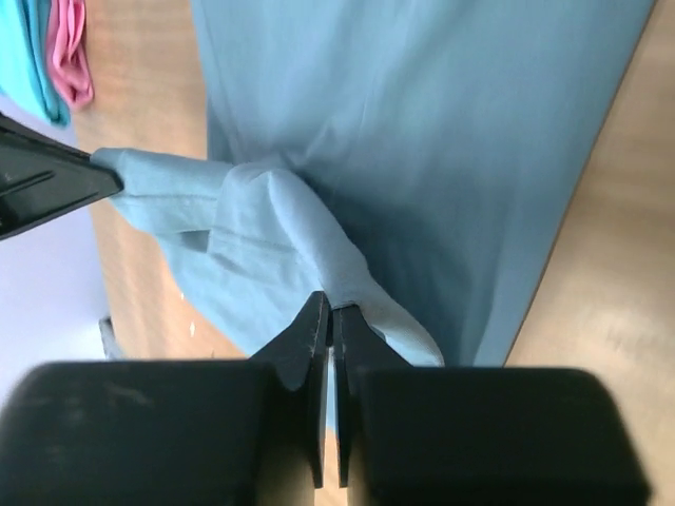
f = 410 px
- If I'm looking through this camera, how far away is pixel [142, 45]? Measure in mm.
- Roughly 385 mm.
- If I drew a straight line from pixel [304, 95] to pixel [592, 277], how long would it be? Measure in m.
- Just about 0.173 m.
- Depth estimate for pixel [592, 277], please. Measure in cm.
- The depth is 15.9 cm.
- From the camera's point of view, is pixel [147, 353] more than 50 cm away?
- Yes.
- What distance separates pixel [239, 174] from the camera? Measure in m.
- 0.221 m from the camera.
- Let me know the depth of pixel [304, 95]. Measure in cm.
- 23.6 cm or so.
